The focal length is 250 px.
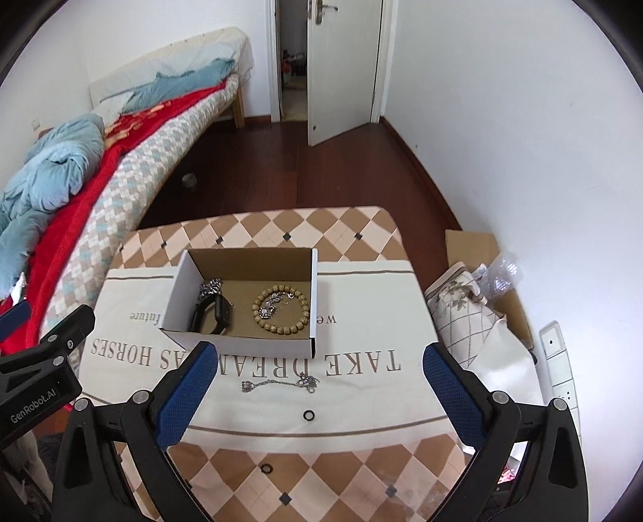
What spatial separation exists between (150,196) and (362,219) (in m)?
0.61

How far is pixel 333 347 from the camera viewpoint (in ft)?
1.00

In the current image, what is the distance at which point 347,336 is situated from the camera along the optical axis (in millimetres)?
315

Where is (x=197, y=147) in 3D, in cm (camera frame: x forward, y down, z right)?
(158.4, -97.5, -95.0)

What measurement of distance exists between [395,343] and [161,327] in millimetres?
291

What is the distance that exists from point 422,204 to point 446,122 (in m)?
0.47

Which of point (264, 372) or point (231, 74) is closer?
point (264, 372)

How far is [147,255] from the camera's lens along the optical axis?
38.8 centimetres

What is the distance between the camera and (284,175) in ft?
4.30

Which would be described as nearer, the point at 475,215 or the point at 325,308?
the point at 325,308

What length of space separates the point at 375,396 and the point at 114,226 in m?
0.66

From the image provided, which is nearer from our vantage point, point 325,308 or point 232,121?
point 325,308

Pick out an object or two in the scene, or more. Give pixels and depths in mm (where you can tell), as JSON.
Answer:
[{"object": "silver chain", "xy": [279, 384]}, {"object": "cardboard box", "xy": [241, 305], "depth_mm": 335}, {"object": "small dark ring", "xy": [309, 416]}, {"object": "wooden bead bracelet", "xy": [281, 309]}, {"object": "black band", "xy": [213, 315]}, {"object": "checked table", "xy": [281, 225], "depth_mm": 431}]

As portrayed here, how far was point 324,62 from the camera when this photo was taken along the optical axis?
1101 millimetres

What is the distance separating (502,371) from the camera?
1.599 ft

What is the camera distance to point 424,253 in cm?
100.8

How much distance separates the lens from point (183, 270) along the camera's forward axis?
294 millimetres

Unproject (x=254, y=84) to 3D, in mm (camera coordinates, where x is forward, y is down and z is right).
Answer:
(1526, -1530, -525)
